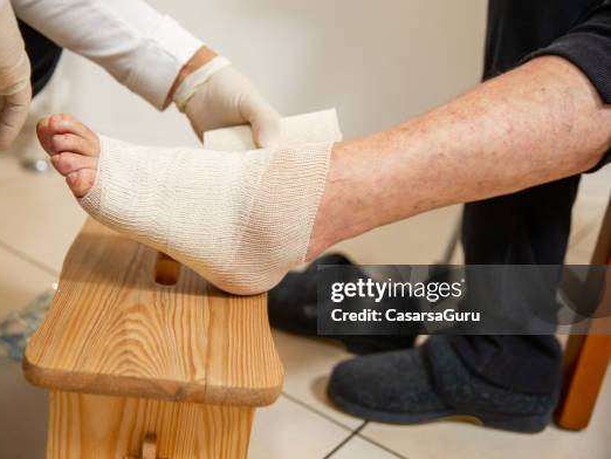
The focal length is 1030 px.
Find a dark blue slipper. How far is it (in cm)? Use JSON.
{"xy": [431, 391], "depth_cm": 119.4}
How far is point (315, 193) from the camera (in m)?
0.947
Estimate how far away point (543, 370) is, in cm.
118.1
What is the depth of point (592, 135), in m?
0.943
